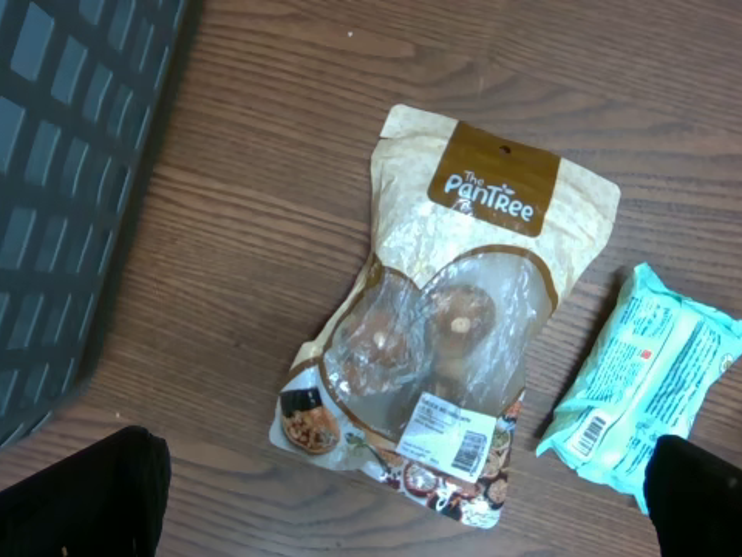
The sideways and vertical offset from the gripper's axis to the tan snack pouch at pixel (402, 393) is 1 mm right and 110 mm down.
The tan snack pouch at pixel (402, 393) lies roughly 191 mm from the fingertips.
